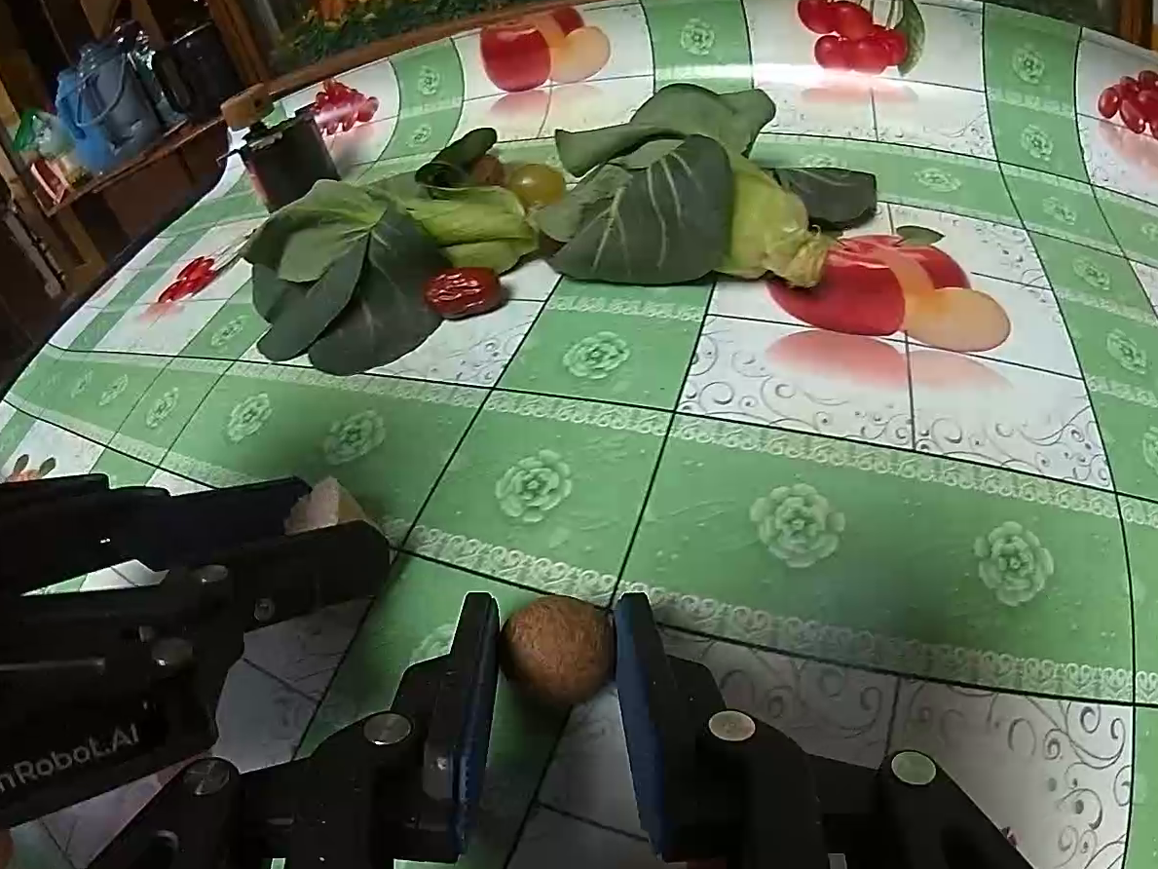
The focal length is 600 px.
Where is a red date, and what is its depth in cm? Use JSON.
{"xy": [466, 289], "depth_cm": 21.1}
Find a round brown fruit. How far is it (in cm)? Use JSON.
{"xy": [558, 646], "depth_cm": 11.0}
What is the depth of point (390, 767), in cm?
7.1
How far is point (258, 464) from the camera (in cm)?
19.5
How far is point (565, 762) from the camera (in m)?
0.11
